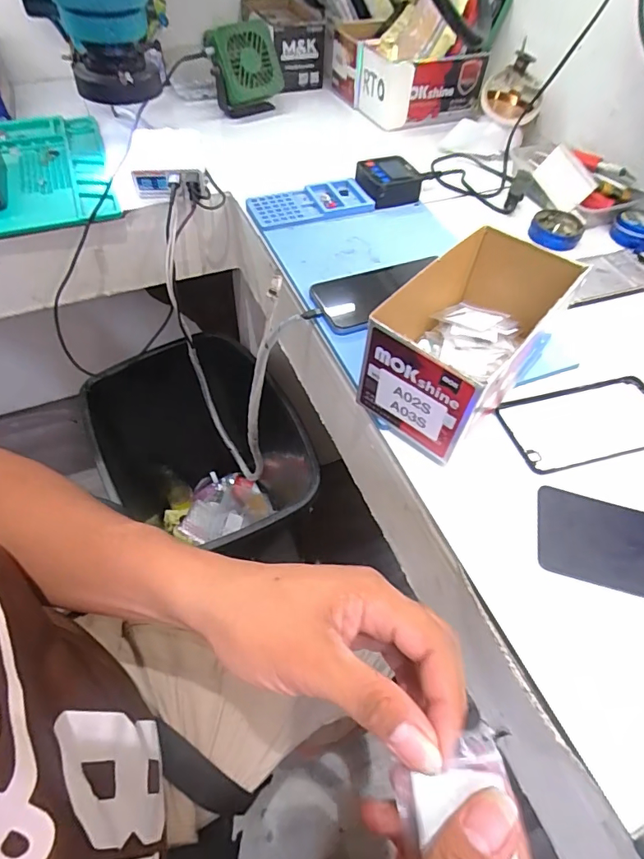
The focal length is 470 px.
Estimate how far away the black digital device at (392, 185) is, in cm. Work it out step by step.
Opposite edges: (355, 179), (422, 179)
Real span ≈ 8.8 cm
Span in pixels = 422 - 355 = 67 px
Distance = focal length · real span / span in pixels = 470 · 8.8 / 67 = 61.7 cm
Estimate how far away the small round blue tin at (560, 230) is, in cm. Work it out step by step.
Opposite edges: (528, 229), (585, 229)
Real span ≈ 7.3 cm
Span in pixels = 585 - 528 = 57 px
Distance = focal length · real span / span in pixels = 470 · 7.3 / 57 = 60.2 cm
